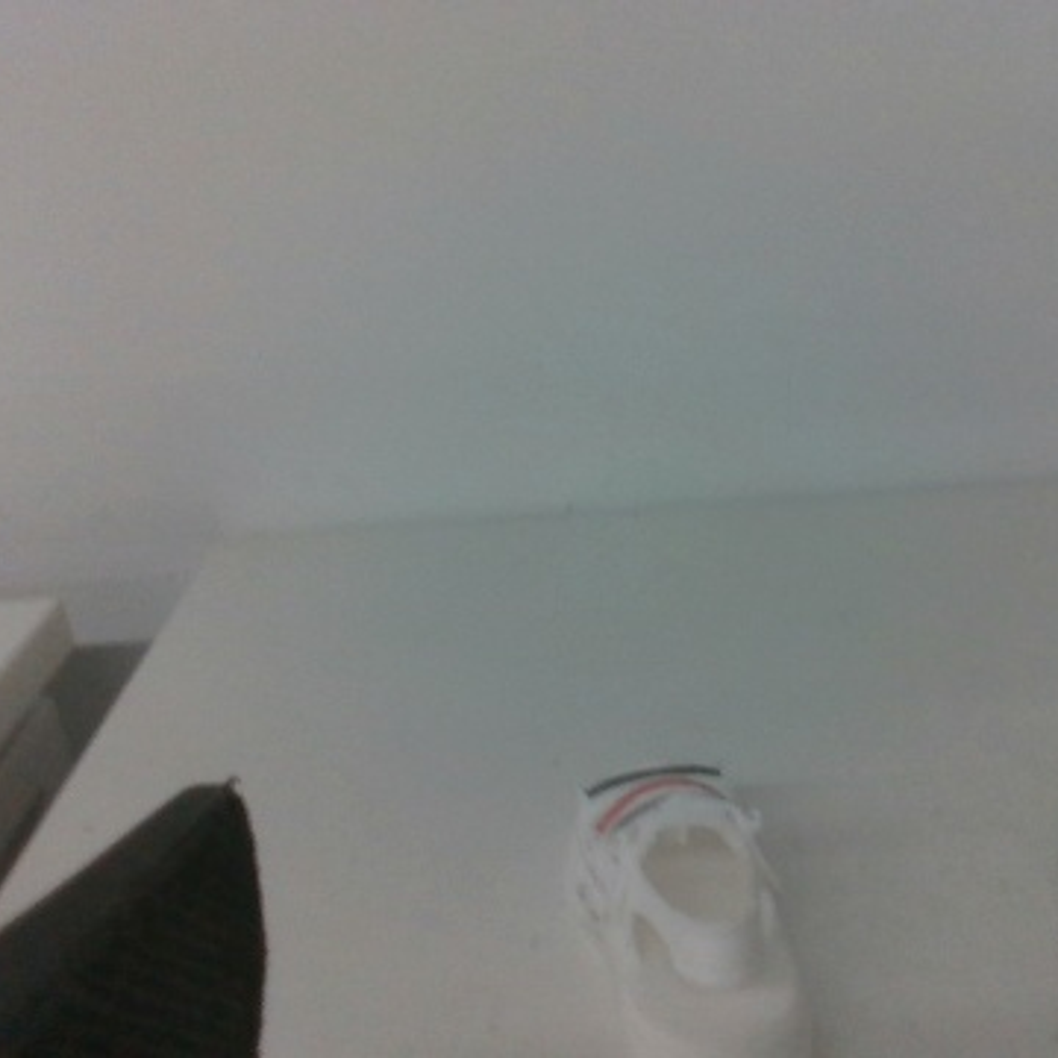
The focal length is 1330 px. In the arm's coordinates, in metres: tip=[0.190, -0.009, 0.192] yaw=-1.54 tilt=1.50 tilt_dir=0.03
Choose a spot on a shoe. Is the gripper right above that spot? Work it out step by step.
Shoe: at (686, 912)
Going straight down, the gripper lands: below the image
Error right in the image ≈ 0.004 m
Error up in the image ≈ 0.170 m
Image right, in the arm's axes = (cos(yaw), sin(yaw)) = (cos(-1.54), sin(-1.54)) = (0.031, -1.000)
Image up, in the arm's axes = (-sin(yaw), cos(yaw)) = (1.000, 0.031)
Move = error right × image right + error up × image up = 0.004 × (0.031, -1.000) + 0.170 × (1.000, 0.031) = (0.170, 0.001) m
Target = tip + move = (0.190, -0.009) + (0.170, 0.001) = (0.360, -0.008) m
Length of the move = √(0.170² + 0.001²) = 0.170 m
Lined up (within 0.02 m)? 0.170 ≥ 0.02, so no
